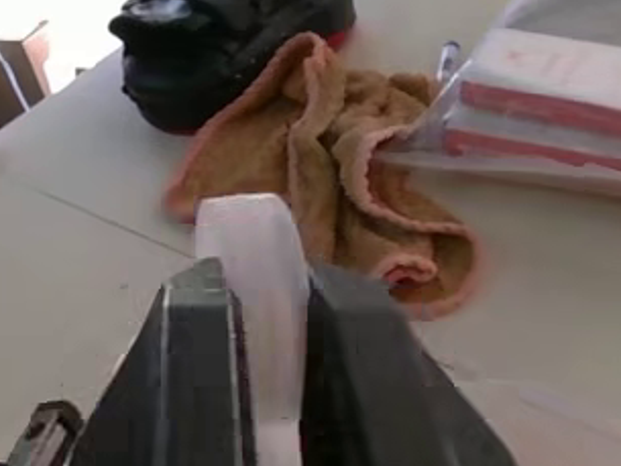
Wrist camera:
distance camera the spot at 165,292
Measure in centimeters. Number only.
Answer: 8.7
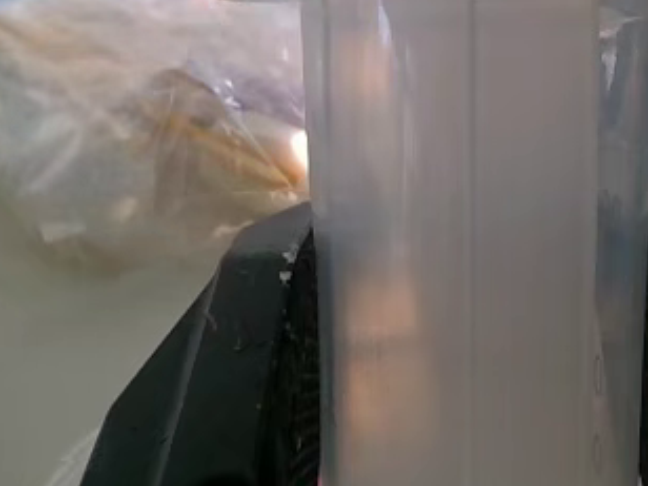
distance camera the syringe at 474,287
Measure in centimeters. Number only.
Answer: 7.7
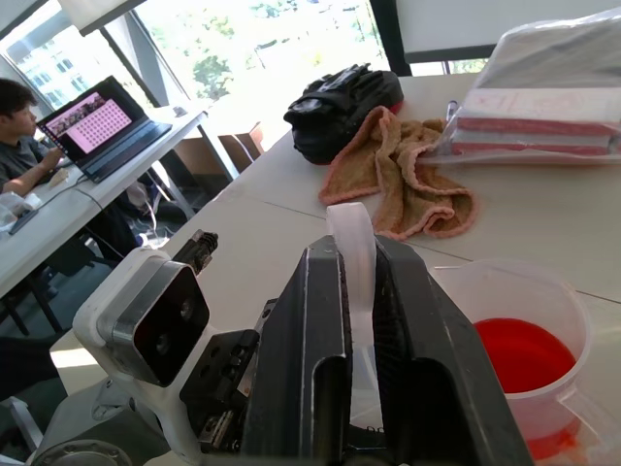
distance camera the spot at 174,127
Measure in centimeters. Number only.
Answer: 138.4
